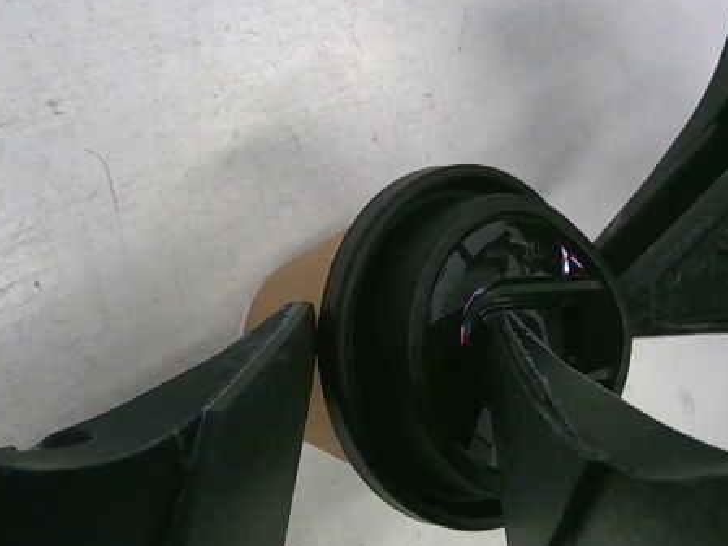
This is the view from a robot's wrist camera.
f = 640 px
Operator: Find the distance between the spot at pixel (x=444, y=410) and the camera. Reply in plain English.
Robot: Close to 13.6 centimetres.
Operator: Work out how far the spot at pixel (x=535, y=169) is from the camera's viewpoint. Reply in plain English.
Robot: Maybe 30.9 centimetres.
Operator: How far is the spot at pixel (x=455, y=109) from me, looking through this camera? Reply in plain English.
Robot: It's about 28.4 centimetres away.
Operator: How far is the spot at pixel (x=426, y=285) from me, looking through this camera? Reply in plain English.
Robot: The spot at pixel (x=426, y=285) sits about 13.3 centimetres away.
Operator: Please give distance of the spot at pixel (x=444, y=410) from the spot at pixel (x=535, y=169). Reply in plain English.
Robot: Straight line: 20.2 centimetres.
